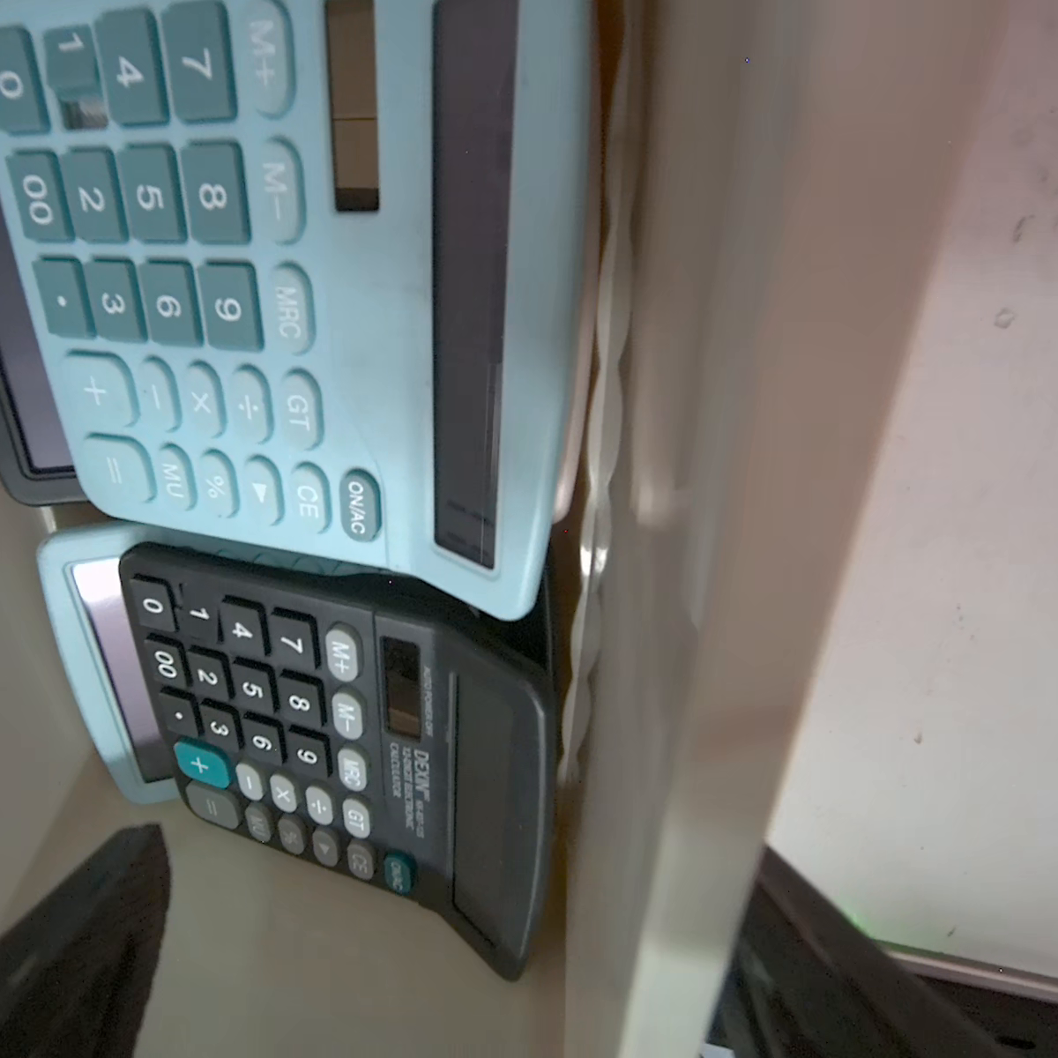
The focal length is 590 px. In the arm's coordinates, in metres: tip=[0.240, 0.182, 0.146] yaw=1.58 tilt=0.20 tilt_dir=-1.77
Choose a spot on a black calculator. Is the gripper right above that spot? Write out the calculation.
Black calculator: pixel (352, 707)
Spot straight below the gripper: (498, 626)
Offset right in the picture ≈ -0.042 m
Offset up in the picture ≈ -0.033 m
Picture right, in the arm's axes = (cos(yaw), sin(yaw)) = (cos(1.58), sin(1.58)) = (-0.009, 1.000)
Picture up, in the arm's axes = (-sin(yaw), cos(yaw)) = (-1.000, -0.009)
Move = offset right × picture right + offset up × picture up = -0.042 × (-0.009, 1.000) + (-0.033) × (-1.000, -0.009) = (0.033, -0.042) m
Target = tip + move = (0.240, 0.182) + (0.033, -0.042) = (0.273, 0.140) m
Distance to move = √(0.033² + (-0.042)²) = 0.053 m
Lined up (within 0.02 m)? 0.053 ≥ 0.02, so no
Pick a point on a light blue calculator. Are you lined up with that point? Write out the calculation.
Light blue calculator: pixel (293, 182)
Spot straight below the gripper: (498, 626)
Offset right in the picture ≈ -0.046 m
Offset up in the picture ≈ 0.096 m
Picture right, in the arm's axes = (cos(yaw), sin(yaw)) = (cos(1.58), sin(1.58)) = (-0.009, 1.000)
Picture up, in the arm's axes = (-sin(yaw), cos(yaw)) = (-1.000, -0.009)
Move = offset right × picture right + offset up × picture up = -0.046 × (-0.009, 1.000) + 0.096 × (-1.000, -0.009) = (-0.096, -0.047) m
Target = tip + move = (0.240, 0.182) + (-0.096, -0.047) = (0.144, 0.135) m
Distance to move = √((-0.096)² + (-0.047)²) = 0.107 m
Lined up (within 0.02 m)? 0.107 ≥ 0.02, so no
